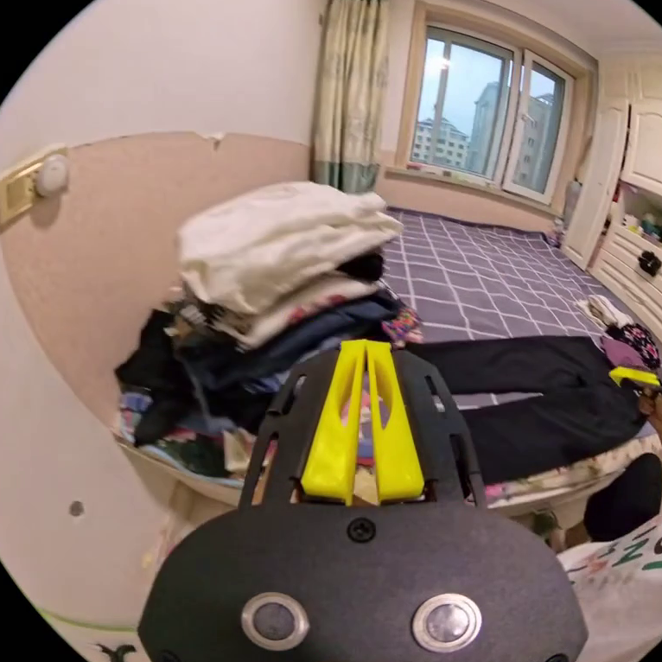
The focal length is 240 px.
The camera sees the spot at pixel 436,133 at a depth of 1.95 metres.
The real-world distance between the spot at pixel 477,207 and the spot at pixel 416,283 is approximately 1.82 metres.
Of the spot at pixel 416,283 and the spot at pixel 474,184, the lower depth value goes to the spot at pixel 416,283.
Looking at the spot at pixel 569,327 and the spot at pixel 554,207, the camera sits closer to the spot at pixel 569,327.
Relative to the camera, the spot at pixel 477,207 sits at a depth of 2.09 metres.
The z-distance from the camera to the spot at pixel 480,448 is 0.47 metres.
